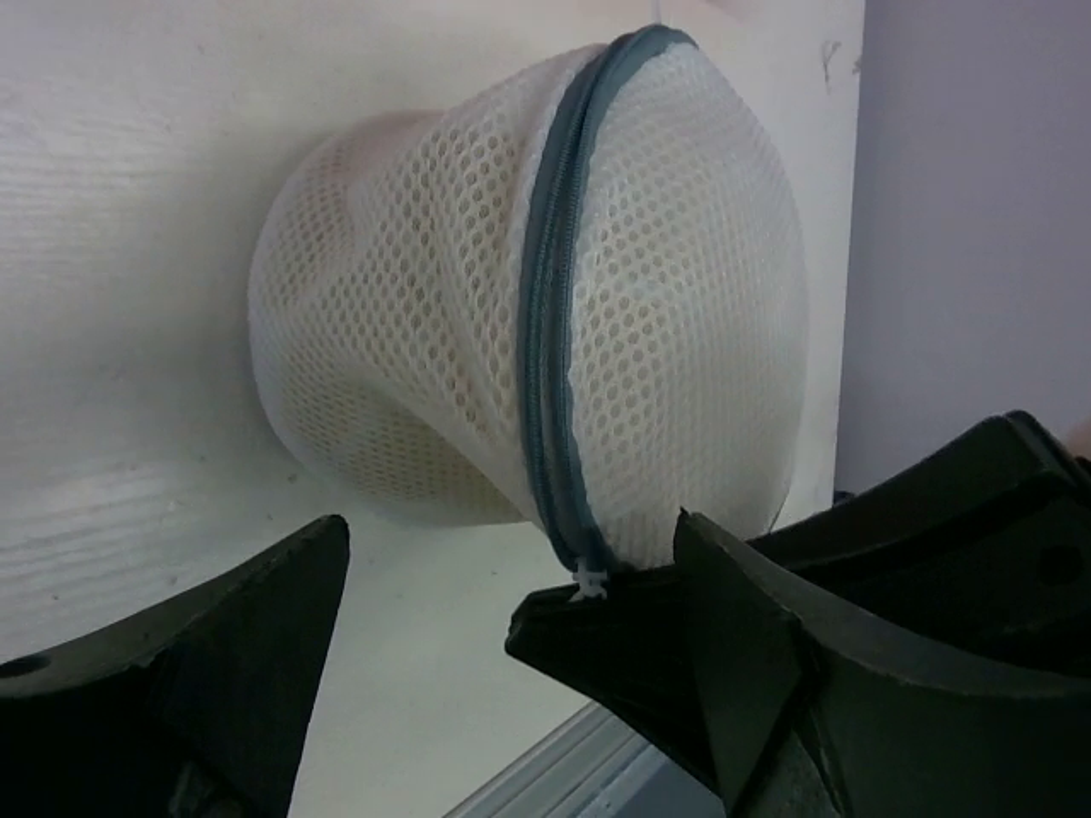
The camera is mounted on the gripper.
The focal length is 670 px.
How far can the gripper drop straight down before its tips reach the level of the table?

About 12.6 centimetres

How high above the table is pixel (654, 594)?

About 14.9 centimetres

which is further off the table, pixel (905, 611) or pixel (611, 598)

Pixel (905, 611)

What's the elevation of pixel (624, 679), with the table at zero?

About 14.3 centimetres

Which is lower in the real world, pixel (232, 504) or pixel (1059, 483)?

Pixel (232, 504)

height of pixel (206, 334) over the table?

About 0.0 centimetres

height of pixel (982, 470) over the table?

About 20.5 centimetres

